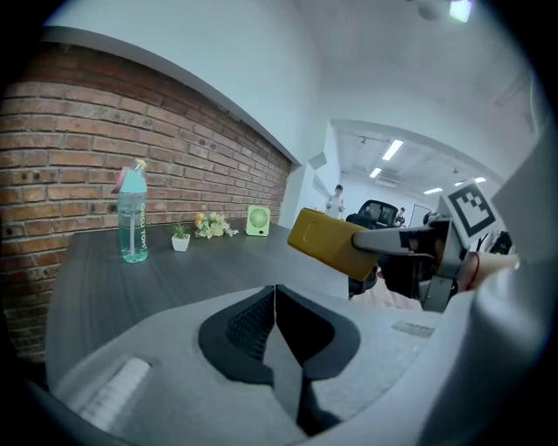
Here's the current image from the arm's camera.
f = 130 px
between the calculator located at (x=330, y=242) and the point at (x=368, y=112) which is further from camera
the point at (x=368, y=112)
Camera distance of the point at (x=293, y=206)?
approx. 1583 mm
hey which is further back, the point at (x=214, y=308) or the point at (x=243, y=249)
the point at (x=243, y=249)
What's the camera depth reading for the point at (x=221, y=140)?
approx. 682 mm
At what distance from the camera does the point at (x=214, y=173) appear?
approx. 723 mm
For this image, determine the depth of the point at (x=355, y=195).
approx. 4414 mm
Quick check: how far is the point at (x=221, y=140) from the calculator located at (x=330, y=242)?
approx. 817 mm
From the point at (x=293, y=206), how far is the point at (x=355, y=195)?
approx. 3998 mm
